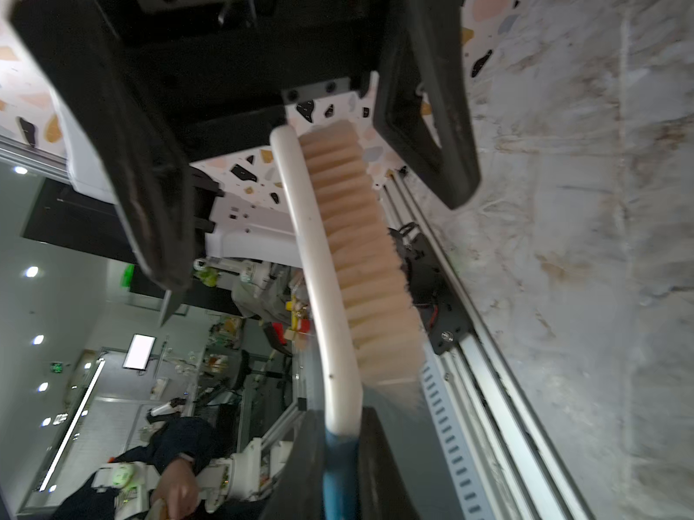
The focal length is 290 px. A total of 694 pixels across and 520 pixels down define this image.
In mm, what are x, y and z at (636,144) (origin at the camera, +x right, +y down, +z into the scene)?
(289, -107, 296)

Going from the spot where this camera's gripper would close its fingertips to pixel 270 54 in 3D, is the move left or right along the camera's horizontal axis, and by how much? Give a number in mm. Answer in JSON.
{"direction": "left", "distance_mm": 30}

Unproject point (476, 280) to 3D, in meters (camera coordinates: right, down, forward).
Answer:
(0.182, 0.026, 0.413)

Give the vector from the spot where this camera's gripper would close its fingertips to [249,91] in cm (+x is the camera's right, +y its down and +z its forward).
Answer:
(-4.1, -11.8, 2.9)

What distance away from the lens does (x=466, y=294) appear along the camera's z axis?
42.1cm

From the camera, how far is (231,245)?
34.7 cm

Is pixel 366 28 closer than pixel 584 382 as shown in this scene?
Yes

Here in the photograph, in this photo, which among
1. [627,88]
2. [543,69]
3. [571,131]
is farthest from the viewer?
[543,69]

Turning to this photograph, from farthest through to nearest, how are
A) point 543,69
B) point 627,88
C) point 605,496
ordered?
point 543,69 → point 627,88 → point 605,496

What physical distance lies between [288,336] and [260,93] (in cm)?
88.1

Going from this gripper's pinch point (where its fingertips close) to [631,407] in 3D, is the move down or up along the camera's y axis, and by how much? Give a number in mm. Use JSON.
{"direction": "down", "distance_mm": 65}

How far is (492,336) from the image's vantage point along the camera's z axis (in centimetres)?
37.0

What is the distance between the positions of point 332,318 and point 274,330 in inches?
32.09

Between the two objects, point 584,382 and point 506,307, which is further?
point 506,307

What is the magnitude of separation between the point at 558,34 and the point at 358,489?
0.562 m

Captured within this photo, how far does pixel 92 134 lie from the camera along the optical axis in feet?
0.230

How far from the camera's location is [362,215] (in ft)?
0.317

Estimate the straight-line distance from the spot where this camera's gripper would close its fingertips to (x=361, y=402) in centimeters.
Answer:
2.6

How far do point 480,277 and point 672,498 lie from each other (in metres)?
0.243

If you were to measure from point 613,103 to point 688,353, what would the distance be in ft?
0.813

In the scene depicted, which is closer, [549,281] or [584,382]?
[584,382]

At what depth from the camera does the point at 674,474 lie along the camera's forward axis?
0.720 feet

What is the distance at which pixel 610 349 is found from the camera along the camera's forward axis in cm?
26.9

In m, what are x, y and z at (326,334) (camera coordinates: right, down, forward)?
(-0.006, 0.019, 0.079)

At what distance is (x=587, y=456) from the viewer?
0.263 meters

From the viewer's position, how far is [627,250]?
278 mm

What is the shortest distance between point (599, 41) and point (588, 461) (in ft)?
1.415
